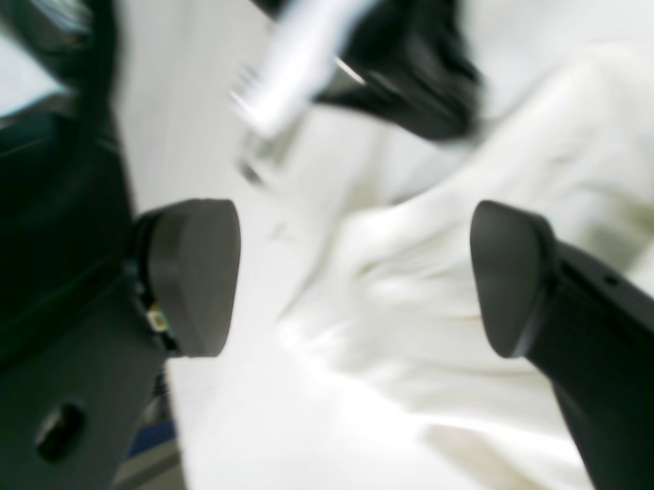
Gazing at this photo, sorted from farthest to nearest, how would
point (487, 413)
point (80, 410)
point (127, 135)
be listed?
point (127, 135)
point (487, 413)
point (80, 410)

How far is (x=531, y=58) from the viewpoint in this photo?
26.3 centimetres

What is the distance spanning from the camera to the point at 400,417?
0.226 metres

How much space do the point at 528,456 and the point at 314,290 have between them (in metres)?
0.162

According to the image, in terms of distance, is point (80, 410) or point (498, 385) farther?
point (498, 385)

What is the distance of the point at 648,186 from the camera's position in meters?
0.229

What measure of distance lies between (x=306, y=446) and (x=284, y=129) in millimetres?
218

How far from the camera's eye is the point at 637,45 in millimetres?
253

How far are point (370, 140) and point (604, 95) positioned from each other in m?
0.167

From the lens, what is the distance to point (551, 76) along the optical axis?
258 millimetres

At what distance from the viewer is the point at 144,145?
0.297 meters

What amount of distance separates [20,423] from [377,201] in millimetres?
226

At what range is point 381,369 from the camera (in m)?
0.233

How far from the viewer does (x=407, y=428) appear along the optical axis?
22.4 cm

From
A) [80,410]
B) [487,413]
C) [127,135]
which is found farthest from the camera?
[127,135]

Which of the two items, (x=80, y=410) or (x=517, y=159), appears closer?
(x=80, y=410)

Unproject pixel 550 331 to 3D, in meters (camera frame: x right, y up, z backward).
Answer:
(0.045, -0.018, -0.073)

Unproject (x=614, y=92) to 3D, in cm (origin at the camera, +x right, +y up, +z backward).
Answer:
(20.2, 10.7, -24.8)

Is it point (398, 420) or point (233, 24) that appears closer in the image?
point (398, 420)

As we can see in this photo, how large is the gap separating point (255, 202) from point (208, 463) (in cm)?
17.3

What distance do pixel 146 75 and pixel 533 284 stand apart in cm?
33.7

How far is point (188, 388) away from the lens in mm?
251

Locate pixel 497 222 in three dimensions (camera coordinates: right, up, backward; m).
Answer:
(0.043, 0.006, -0.091)
